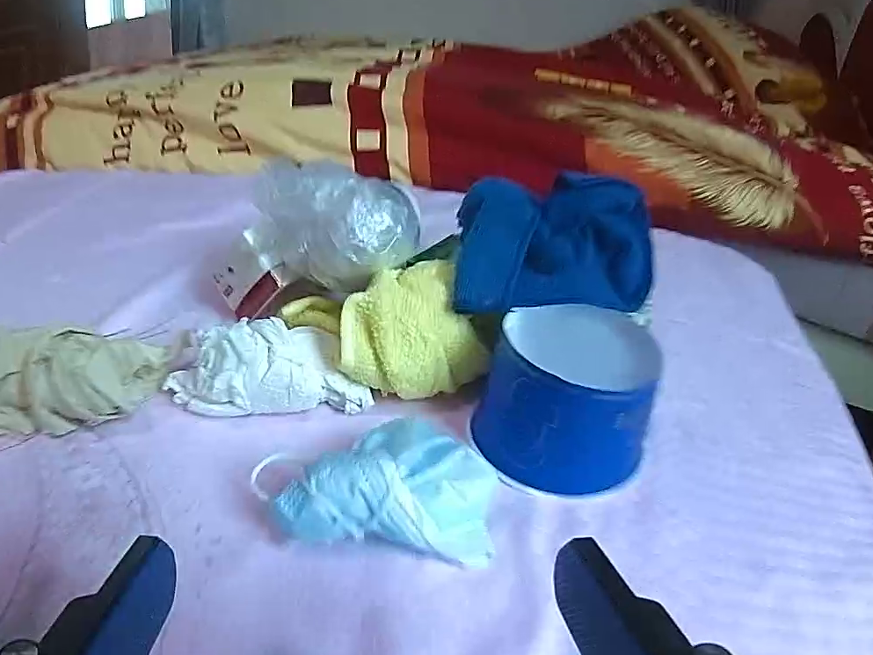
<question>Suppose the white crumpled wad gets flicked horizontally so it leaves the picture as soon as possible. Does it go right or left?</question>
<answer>Left.</answer>
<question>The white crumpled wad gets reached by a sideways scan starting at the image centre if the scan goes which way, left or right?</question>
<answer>Left.</answer>
